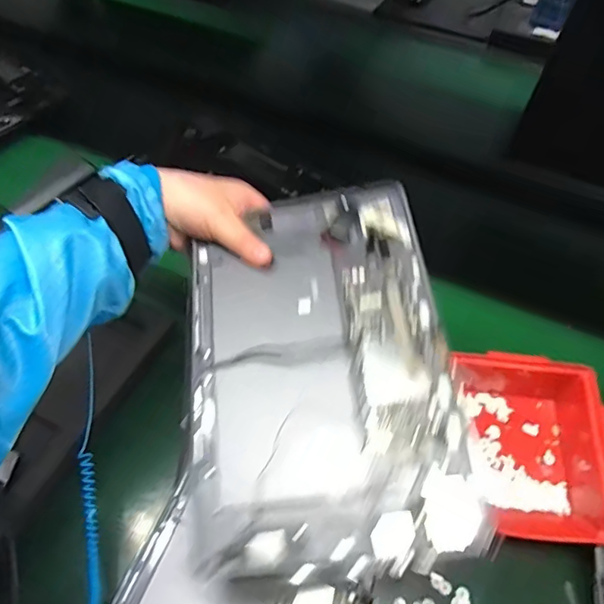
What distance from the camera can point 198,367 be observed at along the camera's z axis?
13.71 inches

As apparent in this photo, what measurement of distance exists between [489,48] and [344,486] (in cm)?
83.2

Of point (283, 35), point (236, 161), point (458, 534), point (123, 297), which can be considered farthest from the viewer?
point (283, 35)

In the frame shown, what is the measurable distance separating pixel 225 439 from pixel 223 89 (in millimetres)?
1033

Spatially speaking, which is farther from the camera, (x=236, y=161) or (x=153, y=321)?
(x=236, y=161)

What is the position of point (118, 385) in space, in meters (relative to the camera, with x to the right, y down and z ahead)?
(-0.159, 0.073, 0.440)

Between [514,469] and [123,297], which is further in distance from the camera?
[514,469]

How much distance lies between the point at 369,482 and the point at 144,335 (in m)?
0.259

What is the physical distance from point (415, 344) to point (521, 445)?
188 mm

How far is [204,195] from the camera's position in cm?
38.0

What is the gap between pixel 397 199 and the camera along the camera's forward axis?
39.3 cm

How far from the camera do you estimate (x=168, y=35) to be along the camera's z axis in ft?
3.707

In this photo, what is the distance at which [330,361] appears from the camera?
1.124ft

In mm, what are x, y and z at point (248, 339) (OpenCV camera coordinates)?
(-37, 26, 359)

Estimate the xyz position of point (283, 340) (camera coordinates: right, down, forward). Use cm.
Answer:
(-1.3, 2.7, 35.7)

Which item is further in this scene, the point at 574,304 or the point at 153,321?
the point at 574,304

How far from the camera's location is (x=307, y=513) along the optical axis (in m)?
0.298

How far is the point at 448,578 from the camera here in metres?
0.394

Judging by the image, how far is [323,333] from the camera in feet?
1.163

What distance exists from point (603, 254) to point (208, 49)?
35.42 inches

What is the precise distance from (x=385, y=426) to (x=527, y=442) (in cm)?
20.6

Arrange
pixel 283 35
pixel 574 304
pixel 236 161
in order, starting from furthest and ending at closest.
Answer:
pixel 283 35
pixel 574 304
pixel 236 161

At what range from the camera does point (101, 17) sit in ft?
3.533
